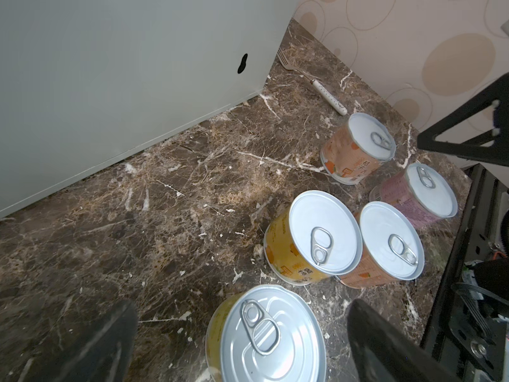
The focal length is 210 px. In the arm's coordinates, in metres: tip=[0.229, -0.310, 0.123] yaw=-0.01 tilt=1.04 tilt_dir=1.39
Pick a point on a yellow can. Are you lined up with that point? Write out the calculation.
Yellow can: pixel (268, 333)
Going straight down, the gripper lands at: (202, 323)
Offset right in the picture ≈ 0.037 m
Offset up in the picture ≈ -0.008 m
Picture right, in the arm's axes = (cos(yaw), sin(yaw)) = (cos(-0.01), sin(-0.01)) = (1.000, -0.010)
Picture up, in the arm's axes = (-sin(yaw), cos(yaw)) = (0.010, 1.000)
Move = offset right × picture right + offset up × picture up = 0.037 × (1.000, -0.010) + (-0.008) × (0.010, 1.000) = (0.037, -0.008) m
Target = tip + move = (0.229, -0.310) + (0.037, -0.008) = (0.266, -0.318) m
Distance to move = √(0.037² + (-0.008)²) = 0.038 m
Lined up (within 0.02 m)? 0.038 ≥ 0.02, so no
